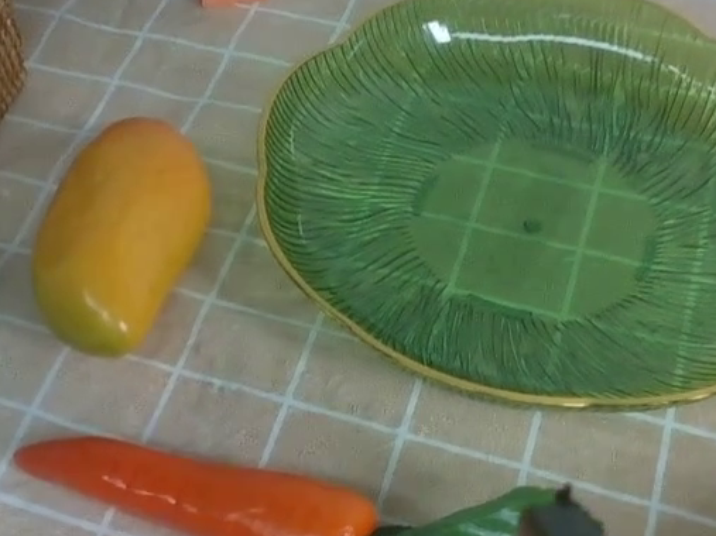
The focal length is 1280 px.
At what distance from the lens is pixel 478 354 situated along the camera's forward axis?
0.534 meters

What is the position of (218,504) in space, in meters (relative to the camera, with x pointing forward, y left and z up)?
(0.455, 0.050, -0.085)

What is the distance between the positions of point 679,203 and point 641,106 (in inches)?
2.09

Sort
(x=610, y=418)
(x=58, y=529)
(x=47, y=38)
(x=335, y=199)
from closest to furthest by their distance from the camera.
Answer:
1. (x=58, y=529)
2. (x=610, y=418)
3. (x=335, y=199)
4. (x=47, y=38)

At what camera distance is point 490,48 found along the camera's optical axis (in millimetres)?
629

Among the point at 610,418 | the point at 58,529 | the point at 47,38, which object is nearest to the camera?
the point at 58,529

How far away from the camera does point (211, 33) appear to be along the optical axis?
26.26 inches

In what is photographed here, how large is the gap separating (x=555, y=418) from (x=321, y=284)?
0.111 meters

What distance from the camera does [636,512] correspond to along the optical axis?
494 millimetres

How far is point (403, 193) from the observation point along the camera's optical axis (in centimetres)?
59.6

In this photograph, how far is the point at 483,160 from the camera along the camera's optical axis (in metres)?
0.614

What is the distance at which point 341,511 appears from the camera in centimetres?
44.6

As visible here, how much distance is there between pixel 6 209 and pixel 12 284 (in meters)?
0.047

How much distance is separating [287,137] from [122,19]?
152 millimetres

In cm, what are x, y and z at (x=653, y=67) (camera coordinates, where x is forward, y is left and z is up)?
(61.9, -13.5, 9.3)

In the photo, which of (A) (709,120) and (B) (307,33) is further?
(B) (307,33)

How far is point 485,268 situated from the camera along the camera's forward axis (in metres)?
0.570

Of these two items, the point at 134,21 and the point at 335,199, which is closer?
the point at 335,199

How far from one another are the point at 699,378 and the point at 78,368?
248 millimetres

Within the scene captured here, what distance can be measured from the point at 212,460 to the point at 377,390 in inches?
2.93

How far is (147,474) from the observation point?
0.467 m

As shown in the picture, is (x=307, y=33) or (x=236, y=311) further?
(x=307, y=33)

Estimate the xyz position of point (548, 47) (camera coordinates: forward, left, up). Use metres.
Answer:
(0.628, -0.089, 0.105)
